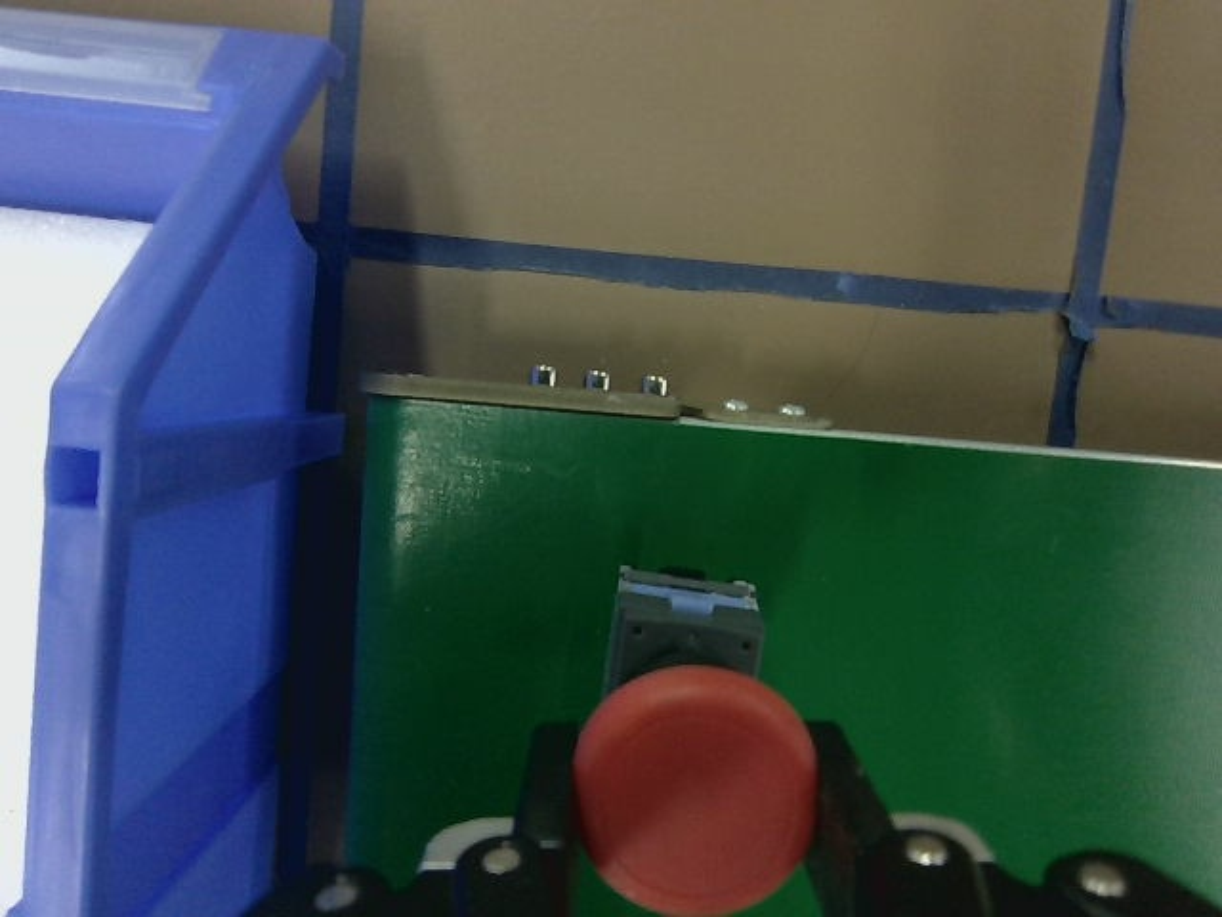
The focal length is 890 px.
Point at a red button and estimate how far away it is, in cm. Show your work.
Pixel: (694, 763)
Opposite edges: (577, 790), (814, 790)
Span in the image = 814 - 577 = 237 px
True span ≈ 3.8 cm
Distance from the camera = focal length * true span / span in the image = 890 * 3.8 / 237 = 14.3 cm
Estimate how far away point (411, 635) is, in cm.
23.7
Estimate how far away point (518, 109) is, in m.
0.303
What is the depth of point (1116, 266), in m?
0.312
